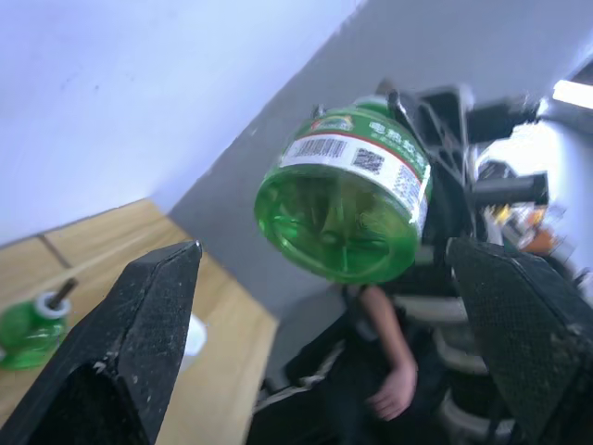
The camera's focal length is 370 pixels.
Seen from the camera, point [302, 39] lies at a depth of 583 millimeters.
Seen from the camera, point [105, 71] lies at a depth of 255 millimeters.
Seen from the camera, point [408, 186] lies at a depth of 111 millimeters.
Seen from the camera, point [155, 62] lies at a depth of 295 millimeters.
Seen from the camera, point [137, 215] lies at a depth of 530 millimeters.
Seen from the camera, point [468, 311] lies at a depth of 94 millimeters.
